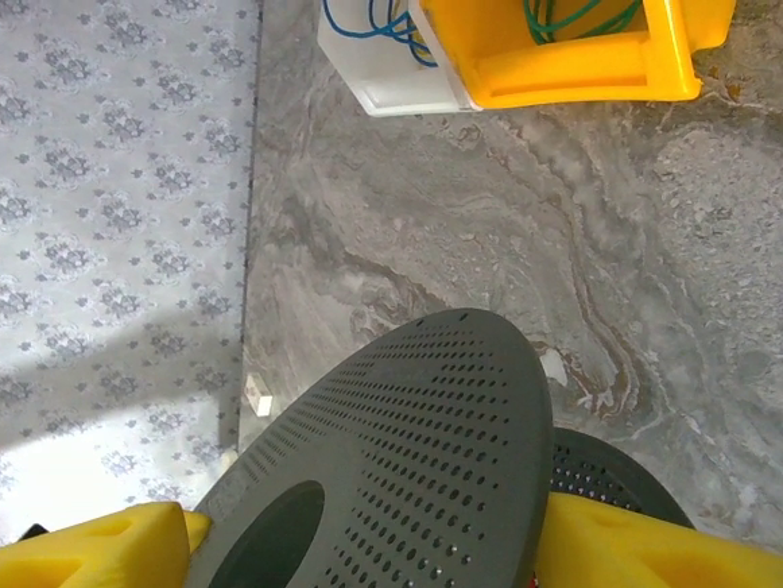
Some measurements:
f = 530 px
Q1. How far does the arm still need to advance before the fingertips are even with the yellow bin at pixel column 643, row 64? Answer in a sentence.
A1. Ignoring sideways offset, the yellow bin at pixel column 643, row 64 is ahead of the fingertips along the tool axis by 15.6cm.

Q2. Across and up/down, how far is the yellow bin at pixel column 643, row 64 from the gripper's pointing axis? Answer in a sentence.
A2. Aligning the claw with the yellow bin at pixel column 643, row 64 in the gripper's frame takes 11.2cm right and 7.7cm up.

